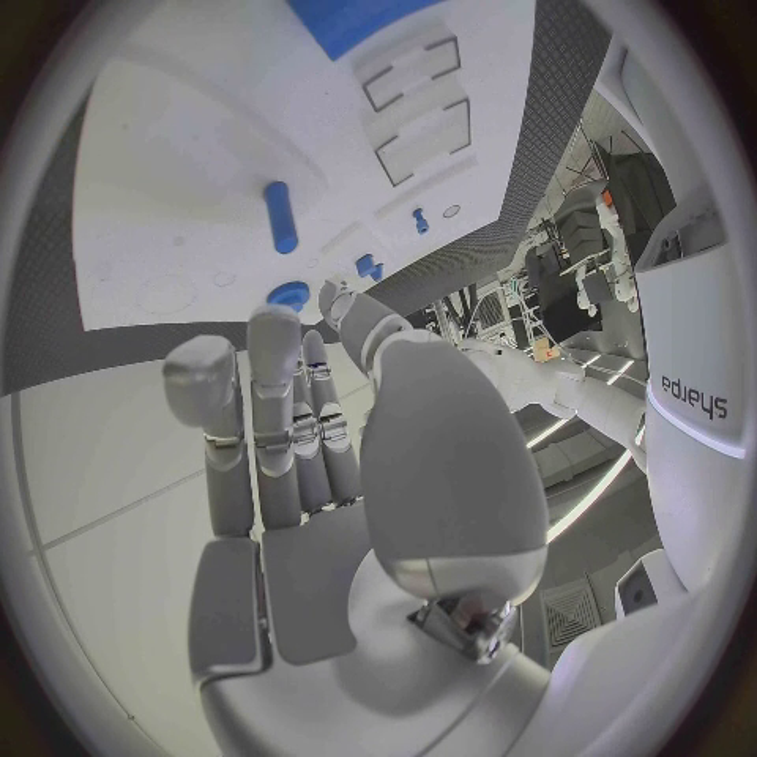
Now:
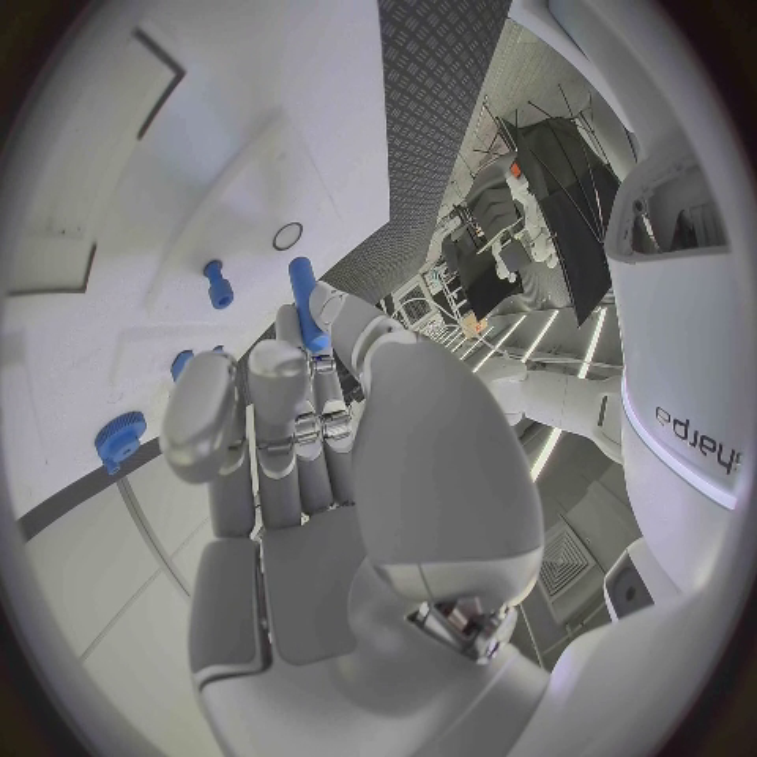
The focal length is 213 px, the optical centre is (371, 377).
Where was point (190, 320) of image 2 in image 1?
[382, 234]
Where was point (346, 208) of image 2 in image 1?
[478, 205]
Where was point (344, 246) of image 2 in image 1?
[468, 228]
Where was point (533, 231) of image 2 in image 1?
[619, 266]
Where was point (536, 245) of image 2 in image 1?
[621, 282]
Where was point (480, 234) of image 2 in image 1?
[565, 255]
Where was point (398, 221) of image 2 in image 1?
[501, 221]
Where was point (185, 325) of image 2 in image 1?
[379, 235]
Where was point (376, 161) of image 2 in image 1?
[500, 183]
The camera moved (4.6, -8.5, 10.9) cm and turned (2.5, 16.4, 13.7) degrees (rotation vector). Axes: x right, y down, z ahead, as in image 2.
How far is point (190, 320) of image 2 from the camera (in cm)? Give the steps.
Match in image 1: (382, 234)
Lens distortion: too large to triangulate
Depth by eye: about 11.6 cm
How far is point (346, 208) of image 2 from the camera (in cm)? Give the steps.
Match in image 1: (478, 205)
Lens distortion: too large to triangulate
Depth by eye: about 14.7 cm
